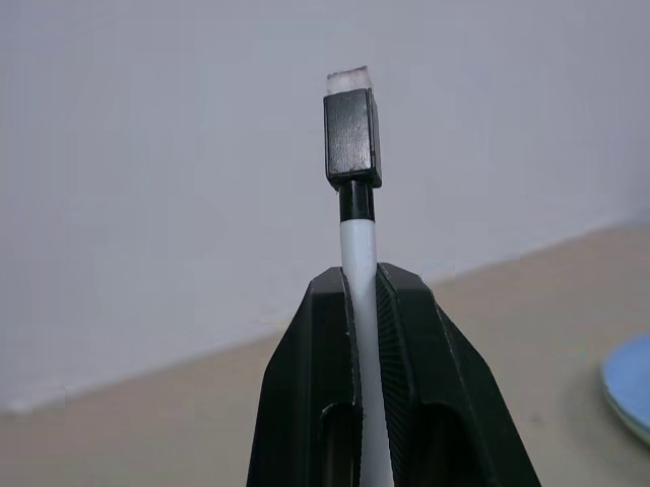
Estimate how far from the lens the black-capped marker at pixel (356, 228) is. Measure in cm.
9.7
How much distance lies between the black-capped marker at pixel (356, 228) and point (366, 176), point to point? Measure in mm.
15
